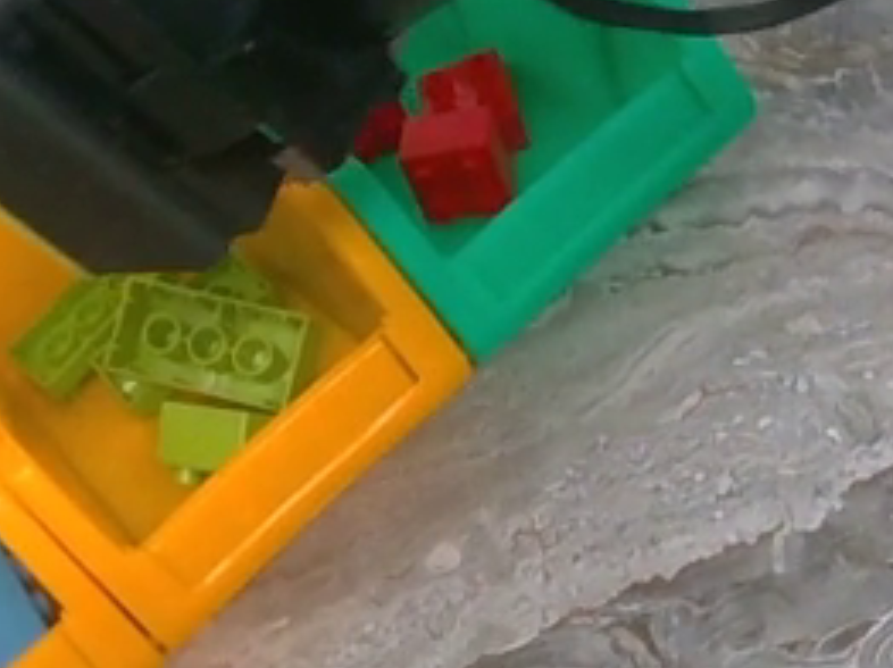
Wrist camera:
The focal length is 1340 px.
The breadth of the red lego at 455,155 is about 1.4 in.
From where the picture was taken, the green container at 622,120 is about 15.8 in away.
